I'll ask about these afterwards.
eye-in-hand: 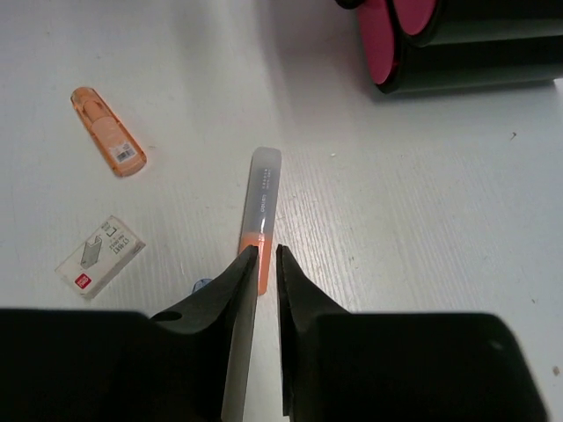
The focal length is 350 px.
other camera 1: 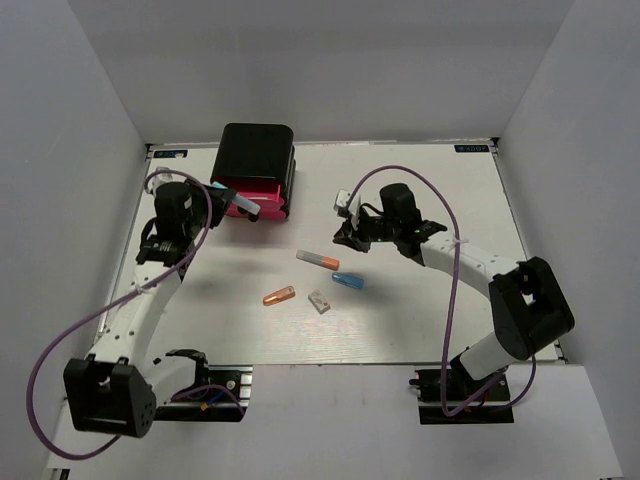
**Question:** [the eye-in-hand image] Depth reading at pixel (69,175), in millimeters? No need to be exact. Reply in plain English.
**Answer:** Depth: 273 millimetres.

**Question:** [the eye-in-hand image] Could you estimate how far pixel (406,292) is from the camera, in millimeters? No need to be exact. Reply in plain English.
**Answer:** 277 millimetres from the camera.

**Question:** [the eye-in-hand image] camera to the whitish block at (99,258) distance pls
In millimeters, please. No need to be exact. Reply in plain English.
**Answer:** Roughly 245 millimetres.

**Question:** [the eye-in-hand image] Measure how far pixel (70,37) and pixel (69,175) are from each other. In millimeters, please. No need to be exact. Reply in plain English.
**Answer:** About 130 millimetres.

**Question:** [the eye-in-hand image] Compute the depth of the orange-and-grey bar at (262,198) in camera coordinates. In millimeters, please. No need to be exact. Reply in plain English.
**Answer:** It's 283 millimetres away.

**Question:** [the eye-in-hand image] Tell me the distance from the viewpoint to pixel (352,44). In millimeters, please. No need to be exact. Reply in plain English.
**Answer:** About 328 millimetres.

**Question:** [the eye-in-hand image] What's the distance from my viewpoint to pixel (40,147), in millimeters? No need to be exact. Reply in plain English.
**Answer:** Depth: 276 millimetres.

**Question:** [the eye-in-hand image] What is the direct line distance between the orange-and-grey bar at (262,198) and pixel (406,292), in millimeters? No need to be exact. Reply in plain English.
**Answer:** It comes to 139 millimetres.

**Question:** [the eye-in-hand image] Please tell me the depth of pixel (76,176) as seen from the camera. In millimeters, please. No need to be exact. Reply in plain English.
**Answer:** The depth is 273 millimetres.

